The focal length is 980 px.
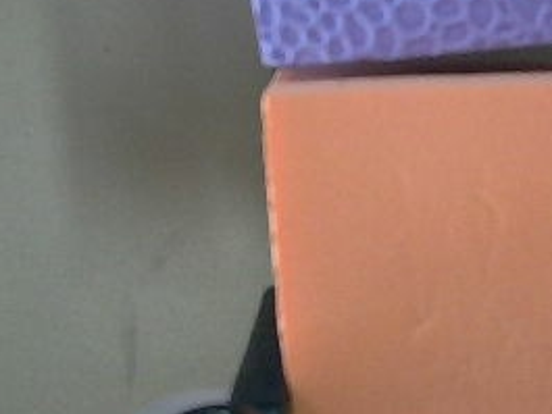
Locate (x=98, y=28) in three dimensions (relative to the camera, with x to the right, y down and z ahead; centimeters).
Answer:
(-3.4, -3.5, 19.3)

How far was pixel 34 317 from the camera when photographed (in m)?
0.207

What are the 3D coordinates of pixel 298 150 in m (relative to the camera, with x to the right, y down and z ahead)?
(0.003, -0.007, 0.123)

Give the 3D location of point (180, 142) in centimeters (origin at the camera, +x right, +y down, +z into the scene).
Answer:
(-1.9, -1.3, 19.8)

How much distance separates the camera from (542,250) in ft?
0.402

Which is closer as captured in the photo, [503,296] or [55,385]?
[503,296]

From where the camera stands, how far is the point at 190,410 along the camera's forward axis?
0.120 m

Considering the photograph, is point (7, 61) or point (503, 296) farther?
point (7, 61)

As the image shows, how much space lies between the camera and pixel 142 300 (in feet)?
0.676

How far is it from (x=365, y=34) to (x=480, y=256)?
0.033 meters

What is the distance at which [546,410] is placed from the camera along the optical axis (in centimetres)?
12.9

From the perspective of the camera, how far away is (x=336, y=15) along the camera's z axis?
129 millimetres

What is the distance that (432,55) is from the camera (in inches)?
5.59

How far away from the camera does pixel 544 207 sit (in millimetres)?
121

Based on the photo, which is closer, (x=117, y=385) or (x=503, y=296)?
(x=503, y=296)

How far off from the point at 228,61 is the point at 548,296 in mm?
92

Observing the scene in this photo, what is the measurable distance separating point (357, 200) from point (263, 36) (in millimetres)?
26

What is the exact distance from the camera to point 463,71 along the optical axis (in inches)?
5.82

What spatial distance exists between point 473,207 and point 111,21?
0.098m
